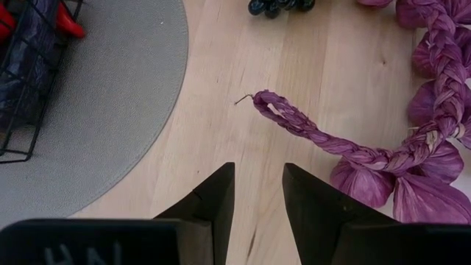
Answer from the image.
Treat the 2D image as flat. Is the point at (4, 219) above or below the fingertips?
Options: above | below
below
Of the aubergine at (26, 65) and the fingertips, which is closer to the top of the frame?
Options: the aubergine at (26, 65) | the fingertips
the aubergine at (26, 65)
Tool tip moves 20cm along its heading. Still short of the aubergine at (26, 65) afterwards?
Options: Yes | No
No
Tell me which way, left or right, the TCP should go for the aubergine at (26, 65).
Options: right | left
left
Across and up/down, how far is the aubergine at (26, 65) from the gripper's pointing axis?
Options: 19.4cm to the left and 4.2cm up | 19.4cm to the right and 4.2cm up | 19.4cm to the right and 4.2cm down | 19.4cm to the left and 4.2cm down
19.4cm to the left and 4.2cm up
